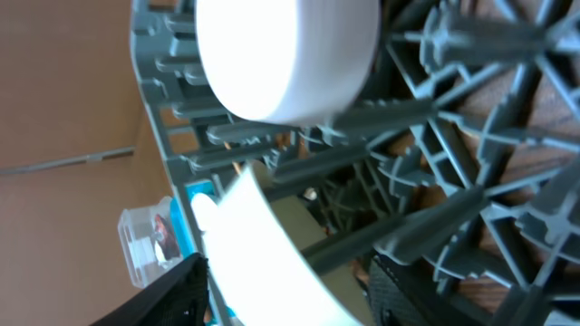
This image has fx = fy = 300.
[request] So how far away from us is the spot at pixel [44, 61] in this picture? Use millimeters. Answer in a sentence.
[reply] Along the camera's viewing axis, the spot at pixel [44, 61] is 498 mm out.
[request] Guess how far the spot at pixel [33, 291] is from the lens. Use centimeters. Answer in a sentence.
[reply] In this image, the depth of the spot at pixel [33, 291] is roughly 87.4 cm.
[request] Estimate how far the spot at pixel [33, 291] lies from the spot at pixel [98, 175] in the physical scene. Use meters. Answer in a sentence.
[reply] From the spot at pixel [98, 175] to the spot at pixel [33, 291] it is 0.396 m.
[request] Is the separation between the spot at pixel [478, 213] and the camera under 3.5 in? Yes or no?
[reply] No.
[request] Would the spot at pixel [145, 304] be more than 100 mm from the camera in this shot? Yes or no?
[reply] No.
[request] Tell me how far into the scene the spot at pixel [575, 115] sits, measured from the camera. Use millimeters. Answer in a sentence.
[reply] The camera sees the spot at pixel [575, 115] at a depth of 116 mm.
